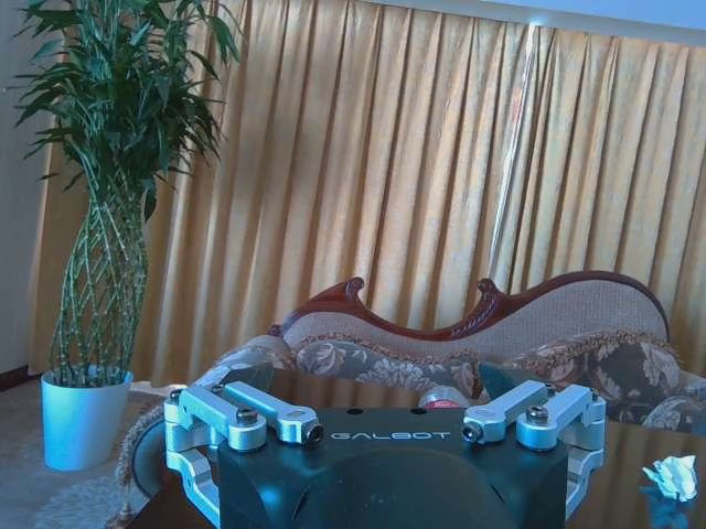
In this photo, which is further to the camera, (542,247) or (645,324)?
(542,247)

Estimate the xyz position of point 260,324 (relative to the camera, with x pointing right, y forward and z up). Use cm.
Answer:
(-53.2, 245.4, -30.8)

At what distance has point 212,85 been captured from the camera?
2.350m

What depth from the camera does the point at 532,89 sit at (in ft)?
7.696

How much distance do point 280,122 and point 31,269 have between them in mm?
1614

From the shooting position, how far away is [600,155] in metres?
2.381

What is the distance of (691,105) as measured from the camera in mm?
2349

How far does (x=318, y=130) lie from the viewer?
7.830 ft

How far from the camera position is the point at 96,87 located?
156.8 cm

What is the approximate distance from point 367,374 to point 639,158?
1979 mm

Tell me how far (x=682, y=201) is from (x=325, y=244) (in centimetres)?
197.3

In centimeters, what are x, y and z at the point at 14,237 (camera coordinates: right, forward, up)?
(-179.2, 226.6, 17.2)

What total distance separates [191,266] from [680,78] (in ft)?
9.418

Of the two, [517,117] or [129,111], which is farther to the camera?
[517,117]

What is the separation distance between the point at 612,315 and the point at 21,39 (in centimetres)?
305.5

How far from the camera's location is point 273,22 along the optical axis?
7.732 ft

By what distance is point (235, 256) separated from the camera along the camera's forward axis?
2433mm

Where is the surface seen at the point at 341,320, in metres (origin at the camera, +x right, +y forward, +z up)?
(-0.058, 1.830, -0.210)

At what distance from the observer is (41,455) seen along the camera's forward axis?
1.767 m

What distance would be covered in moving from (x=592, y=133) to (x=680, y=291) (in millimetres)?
1001

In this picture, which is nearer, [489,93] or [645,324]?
[645,324]
